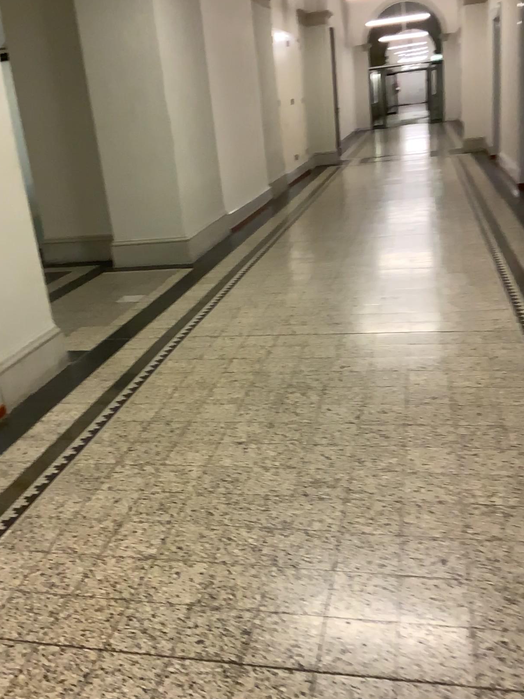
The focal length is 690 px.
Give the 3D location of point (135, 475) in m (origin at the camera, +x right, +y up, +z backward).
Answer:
(-0.52, -0.52, -2.87)

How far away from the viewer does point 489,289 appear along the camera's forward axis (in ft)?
15.5

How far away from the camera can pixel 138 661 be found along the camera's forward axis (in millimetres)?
1918

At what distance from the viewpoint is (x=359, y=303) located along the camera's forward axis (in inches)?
187

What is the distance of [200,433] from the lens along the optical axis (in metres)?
3.17

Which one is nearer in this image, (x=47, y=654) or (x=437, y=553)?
(x=47, y=654)

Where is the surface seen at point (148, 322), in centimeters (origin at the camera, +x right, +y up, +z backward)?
(-80, 19, -483)

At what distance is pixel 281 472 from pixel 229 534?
434 mm

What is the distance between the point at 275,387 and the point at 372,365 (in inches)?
21.9

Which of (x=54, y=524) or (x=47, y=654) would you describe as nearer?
(x=47, y=654)

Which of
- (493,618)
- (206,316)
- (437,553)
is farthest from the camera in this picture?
(206,316)

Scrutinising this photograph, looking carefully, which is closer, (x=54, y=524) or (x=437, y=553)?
(x=437, y=553)

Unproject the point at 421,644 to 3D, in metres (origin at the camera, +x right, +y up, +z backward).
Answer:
(0.42, -0.77, -1.87)

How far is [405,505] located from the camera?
97.9 inches

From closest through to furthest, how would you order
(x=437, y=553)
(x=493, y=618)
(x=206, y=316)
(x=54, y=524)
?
1. (x=493, y=618)
2. (x=437, y=553)
3. (x=54, y=524)
4. (x=206, y=316)

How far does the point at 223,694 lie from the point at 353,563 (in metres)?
0.60

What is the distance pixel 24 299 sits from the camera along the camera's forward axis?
380 centimetres

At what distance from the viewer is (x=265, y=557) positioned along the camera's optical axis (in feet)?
7.50

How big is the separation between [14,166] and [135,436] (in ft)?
5.44

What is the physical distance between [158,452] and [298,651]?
1.31 metres

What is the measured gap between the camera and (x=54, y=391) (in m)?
3.81

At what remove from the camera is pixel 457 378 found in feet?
11.3

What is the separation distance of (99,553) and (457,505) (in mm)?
1242
